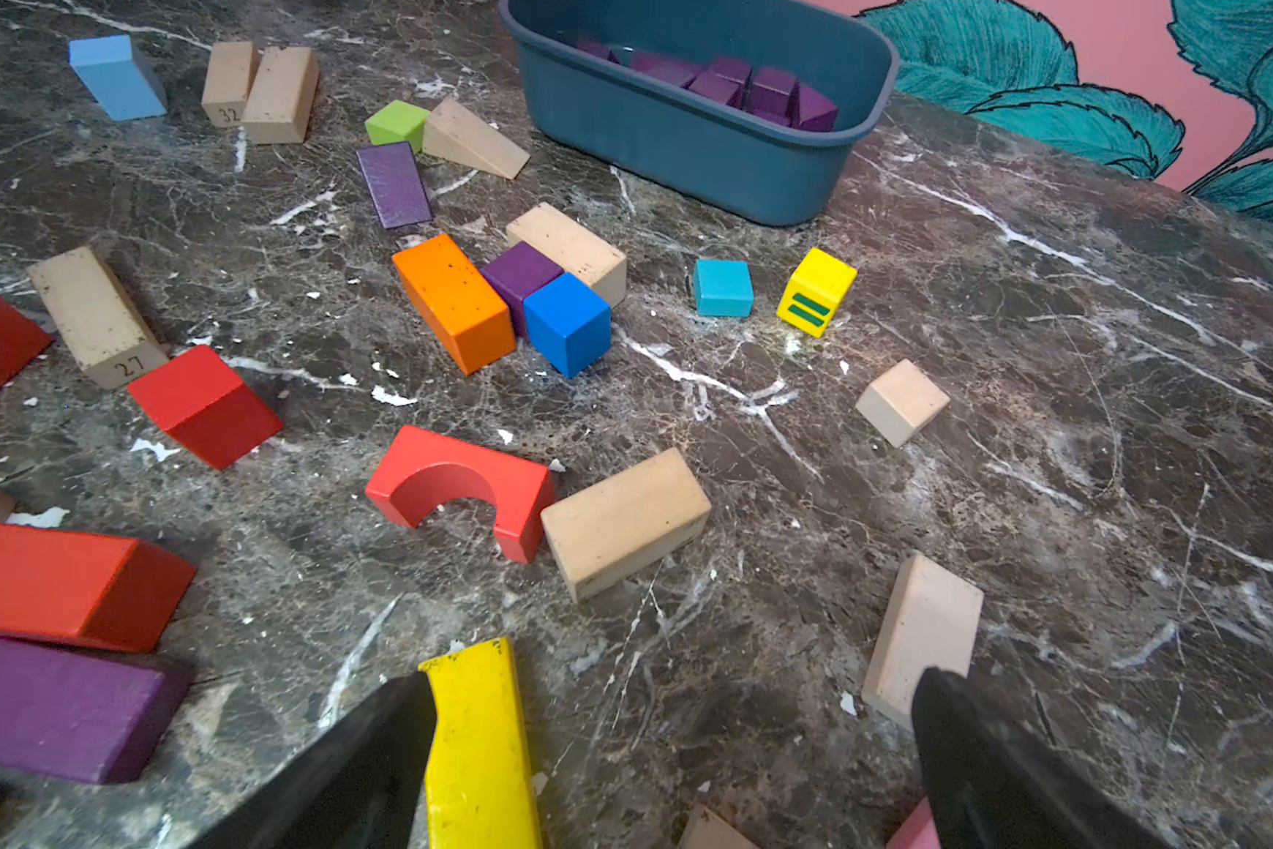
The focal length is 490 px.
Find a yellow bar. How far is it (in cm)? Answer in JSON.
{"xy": [478, 747], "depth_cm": 15.7}
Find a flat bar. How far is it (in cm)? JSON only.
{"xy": [394, 184], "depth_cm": 28.5}
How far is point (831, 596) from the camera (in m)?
0.208
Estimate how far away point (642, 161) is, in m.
0.323
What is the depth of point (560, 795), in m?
0.165
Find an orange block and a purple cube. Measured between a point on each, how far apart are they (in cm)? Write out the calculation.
Orange block: pixel (453, 301), depth ≈ 23.0 cm
Purple cube: pixel (520, 275), depth ≈ 24.3 cm
Difference in the image plane ≈ 3.1 cm
Depth difference = 24.3 - 23.0 = 1.3 cm
Total distance = sqrt(difference in the image plane^2 + depth difference^2) = sqrt(3.1^2 + 1.3^2) = 3.4 cm
